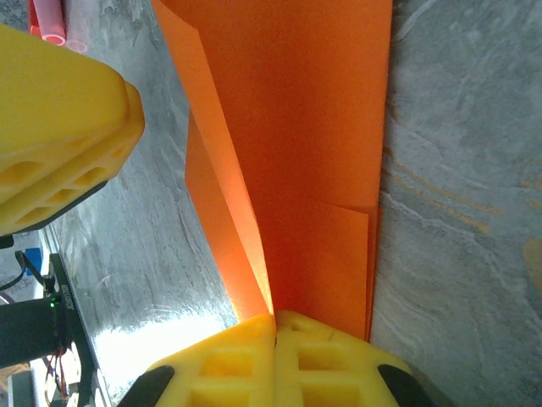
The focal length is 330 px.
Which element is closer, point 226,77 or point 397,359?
point 397,359

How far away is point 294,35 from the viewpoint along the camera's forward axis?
0.084 metres

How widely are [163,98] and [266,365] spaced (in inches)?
5.75

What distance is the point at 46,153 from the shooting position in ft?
0.247

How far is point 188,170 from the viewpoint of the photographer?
14.6cm

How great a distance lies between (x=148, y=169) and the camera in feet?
0.612

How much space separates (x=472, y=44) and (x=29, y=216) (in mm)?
133

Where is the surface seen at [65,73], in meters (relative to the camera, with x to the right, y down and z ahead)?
(-0.048, -0.030, 0.076)

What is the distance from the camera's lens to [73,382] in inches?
12.37

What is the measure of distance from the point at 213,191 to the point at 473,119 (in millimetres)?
92

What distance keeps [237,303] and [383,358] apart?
0.217ft

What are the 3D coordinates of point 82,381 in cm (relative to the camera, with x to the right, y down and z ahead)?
(-17.5, 16.3, 30.1)

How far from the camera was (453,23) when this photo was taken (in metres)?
0.065

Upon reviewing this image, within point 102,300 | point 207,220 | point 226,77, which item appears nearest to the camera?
point 226,77

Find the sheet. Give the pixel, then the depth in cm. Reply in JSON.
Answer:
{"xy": [313, 127], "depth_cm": 8.4}

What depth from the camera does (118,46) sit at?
0.738ft

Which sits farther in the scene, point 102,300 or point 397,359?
point 102,300

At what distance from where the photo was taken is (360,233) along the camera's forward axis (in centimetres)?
7.9
